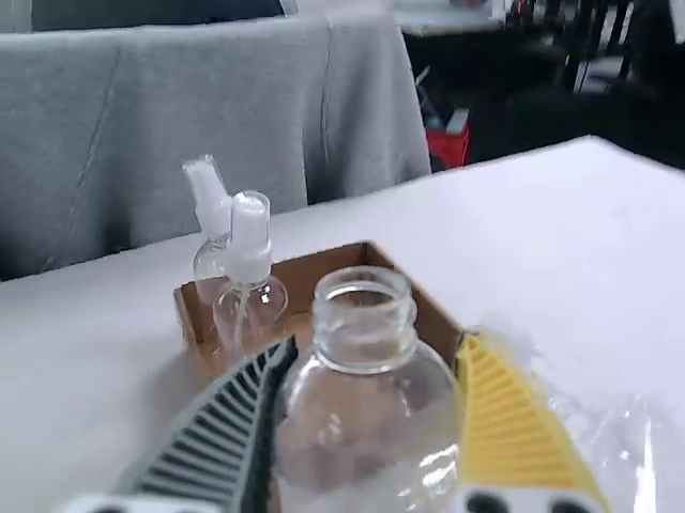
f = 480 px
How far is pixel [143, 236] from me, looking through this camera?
It's about 51.0 centimetres away.
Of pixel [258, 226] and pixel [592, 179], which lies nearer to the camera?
Pixel [258, 226] sits closer.
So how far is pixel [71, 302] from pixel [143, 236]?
Approximately 10.5 centimetres.
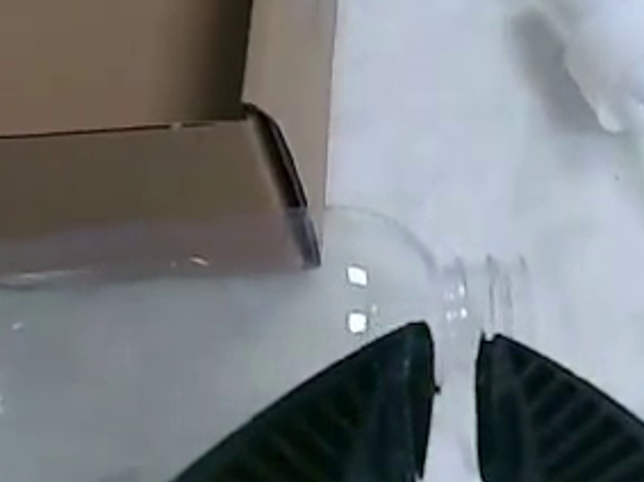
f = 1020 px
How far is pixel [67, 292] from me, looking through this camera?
It's about 22.0 centimetres away.
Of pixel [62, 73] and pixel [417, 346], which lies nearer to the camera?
Pixel [417, 346] sits closer.
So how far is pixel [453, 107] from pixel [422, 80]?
Approximately 1.1 centimetres.
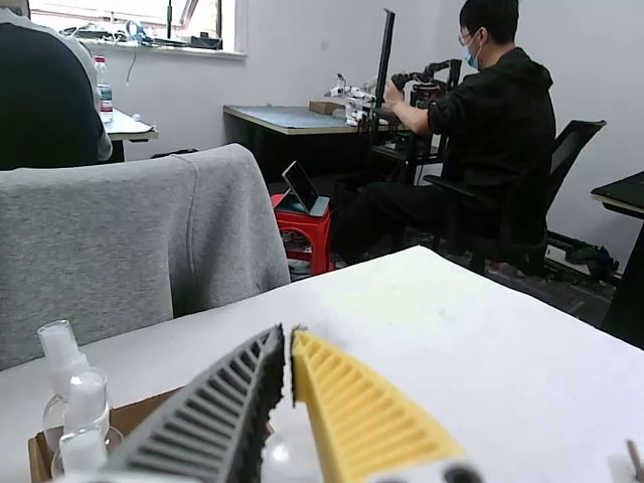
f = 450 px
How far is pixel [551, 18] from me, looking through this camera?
It's about 248.4 centimetres away.
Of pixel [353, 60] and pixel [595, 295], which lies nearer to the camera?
Pixel [595, 295] sits closer.
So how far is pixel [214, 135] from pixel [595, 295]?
Approximately 222.6 centimetres.
